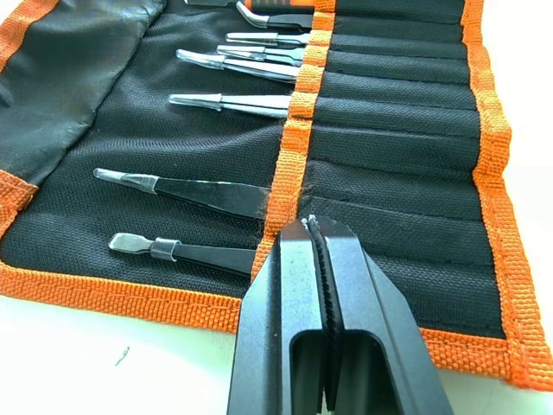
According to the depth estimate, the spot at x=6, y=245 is eleven centimetres from the camera.
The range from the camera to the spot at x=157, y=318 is ten centimetres.
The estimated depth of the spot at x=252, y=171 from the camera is twelve centimetres.
